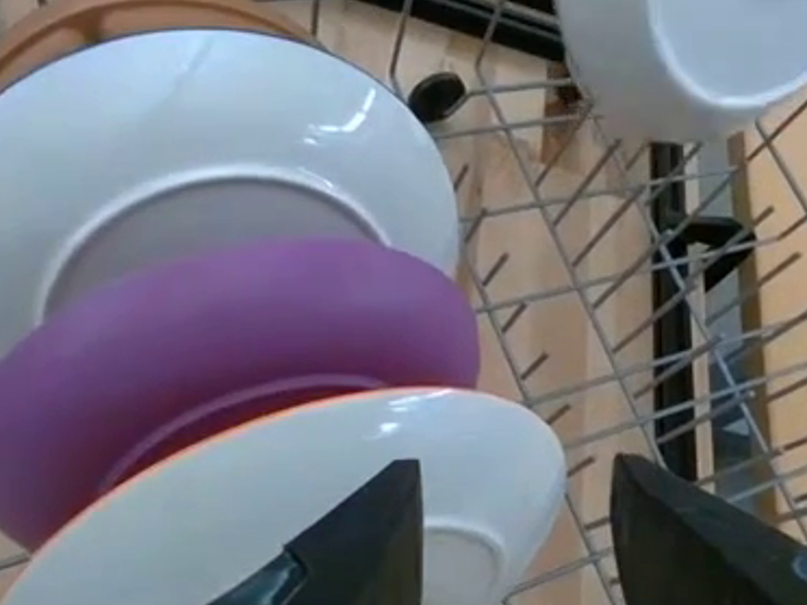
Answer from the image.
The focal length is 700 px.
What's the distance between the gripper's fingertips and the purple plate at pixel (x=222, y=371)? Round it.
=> 13cm
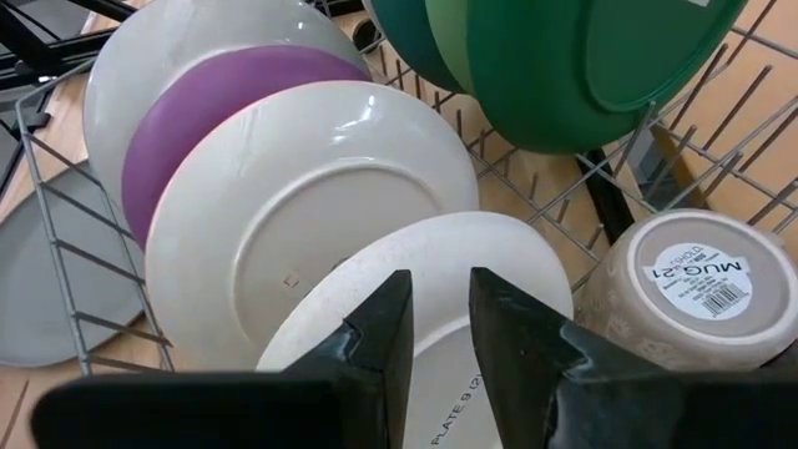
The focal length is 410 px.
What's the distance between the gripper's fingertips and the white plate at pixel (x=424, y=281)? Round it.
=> 6cm
